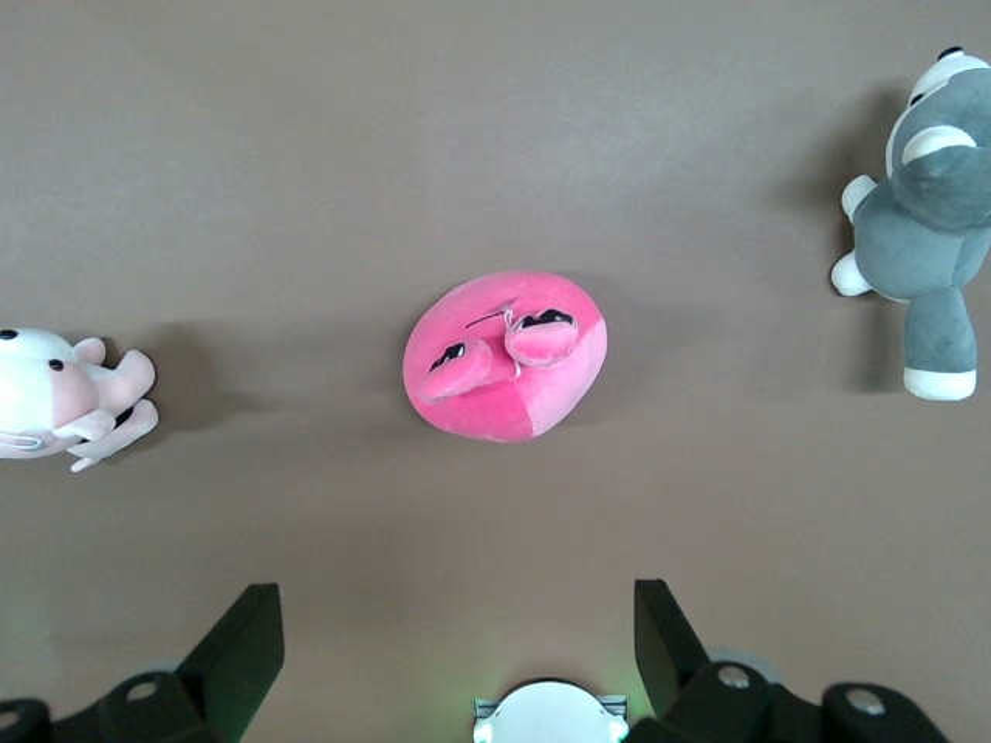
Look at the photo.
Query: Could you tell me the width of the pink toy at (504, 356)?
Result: My estimate is 18.0 cm.
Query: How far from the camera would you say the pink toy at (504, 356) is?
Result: The pink toy at (504, 356) sits about 46.0 cm away.
